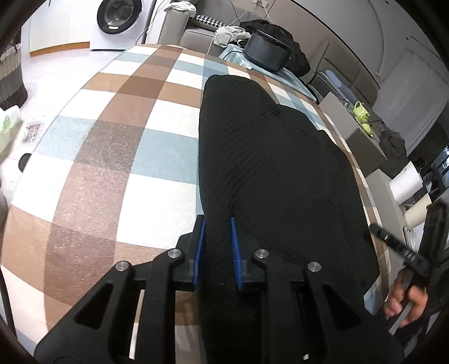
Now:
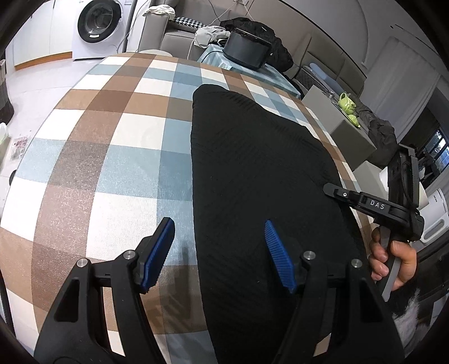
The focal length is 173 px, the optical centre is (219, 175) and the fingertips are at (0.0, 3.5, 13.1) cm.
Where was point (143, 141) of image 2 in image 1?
[178, 127]
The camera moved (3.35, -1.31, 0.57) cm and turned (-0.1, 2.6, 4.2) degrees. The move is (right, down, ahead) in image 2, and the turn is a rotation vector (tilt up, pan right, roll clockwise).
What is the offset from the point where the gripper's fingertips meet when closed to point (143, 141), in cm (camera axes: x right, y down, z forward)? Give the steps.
Match in image 1: (178, 127)
Lens distortion: too large to triangulate
Estimated depth ≈ 21.1 cm
Right of the camera ≈ -10.1 cm
Down from the camera ≈ -4.6 cm
From the fingertips = (right, down, depth) − fingertips = (-10.1, -4.6, 21.1) − (0.0, 3.5, 13.1) = (-10.1, -8.1, 8.0) cm
Would closing now pinch that exact spot? no
